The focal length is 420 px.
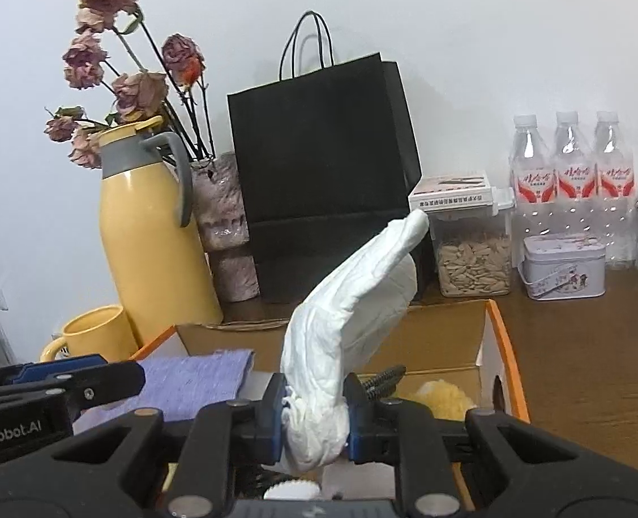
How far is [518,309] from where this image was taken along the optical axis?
46.3cm

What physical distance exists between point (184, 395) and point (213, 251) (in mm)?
399

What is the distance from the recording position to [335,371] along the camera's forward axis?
114 mm

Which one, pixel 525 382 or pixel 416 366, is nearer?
pixel 525 382

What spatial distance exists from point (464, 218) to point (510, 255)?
0.076 meters

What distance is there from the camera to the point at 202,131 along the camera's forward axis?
629 mm

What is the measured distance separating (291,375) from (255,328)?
301 mm

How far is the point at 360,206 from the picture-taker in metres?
0.554

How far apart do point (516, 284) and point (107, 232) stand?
1.826ft

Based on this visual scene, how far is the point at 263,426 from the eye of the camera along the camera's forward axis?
9.0cm

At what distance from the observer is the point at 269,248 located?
635 millimetres

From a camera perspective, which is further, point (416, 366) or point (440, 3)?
point (440, 3)

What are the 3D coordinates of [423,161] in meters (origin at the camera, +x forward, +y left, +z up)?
(0.612, -0.157, 0.148)

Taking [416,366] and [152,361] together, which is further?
[416,366]

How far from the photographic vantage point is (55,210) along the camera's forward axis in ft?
3.266

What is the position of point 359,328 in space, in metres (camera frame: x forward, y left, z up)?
(0.121, -0.012, -0.020)

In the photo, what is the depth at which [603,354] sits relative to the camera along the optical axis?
0.330 m

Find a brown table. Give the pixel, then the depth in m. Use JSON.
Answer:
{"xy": [600, 355], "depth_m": 0.331}
